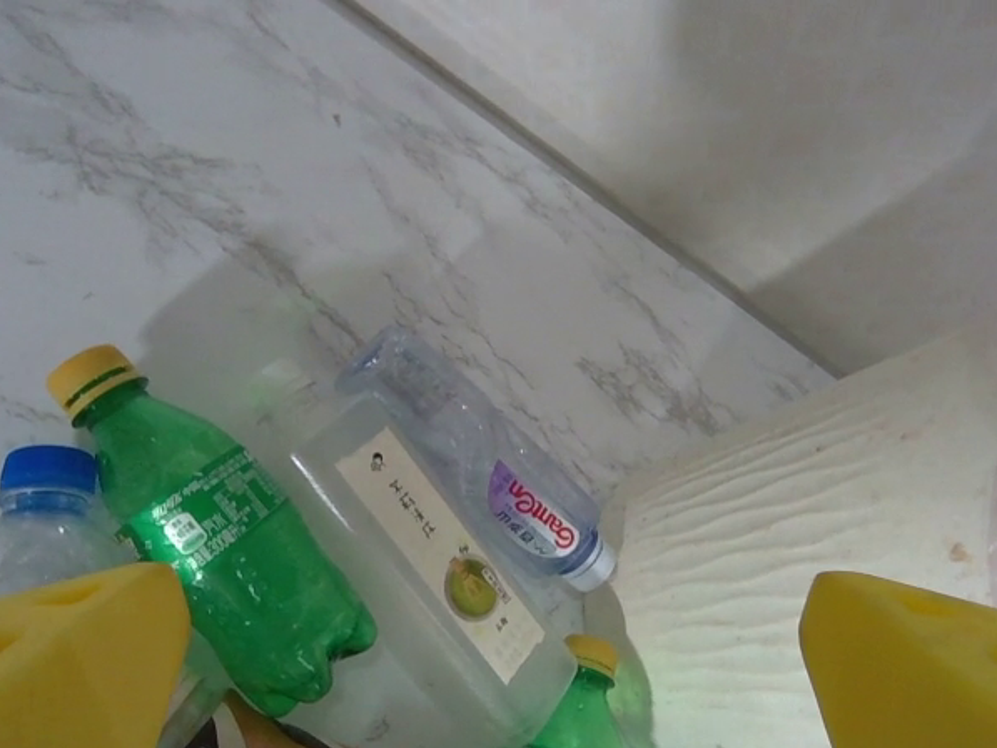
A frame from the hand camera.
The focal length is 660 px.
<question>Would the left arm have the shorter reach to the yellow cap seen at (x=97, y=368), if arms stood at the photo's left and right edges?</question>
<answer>yes</answer>
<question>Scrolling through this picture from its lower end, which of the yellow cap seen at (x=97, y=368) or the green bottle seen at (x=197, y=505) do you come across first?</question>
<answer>the green bottle</answer>
